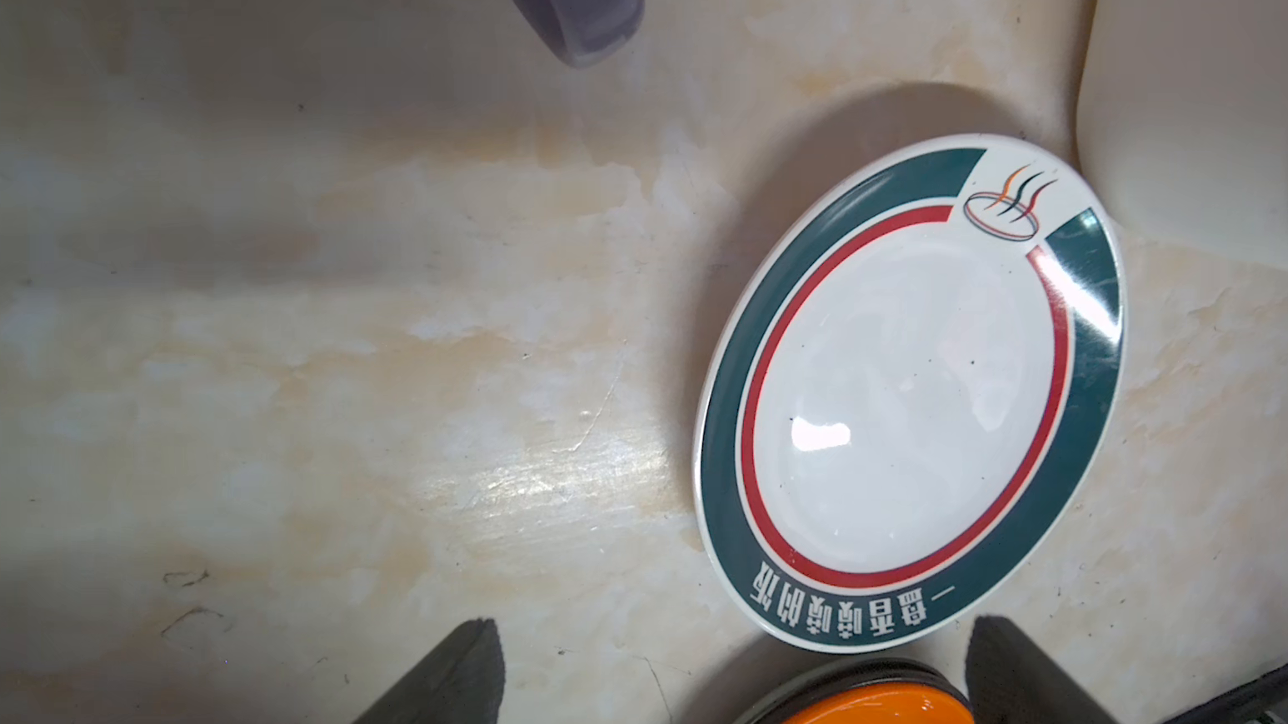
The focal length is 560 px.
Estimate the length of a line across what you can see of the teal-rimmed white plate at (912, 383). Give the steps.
Actual span: about 17.9 cm
Edges: (766, 629), (1051, 155)
Span in pixels = sqrt((1051 - 766)^2 + (629 - 155)^2) = 553 px
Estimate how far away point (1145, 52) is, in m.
0.163
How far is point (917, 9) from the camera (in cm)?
17.0
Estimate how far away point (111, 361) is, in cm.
12.6
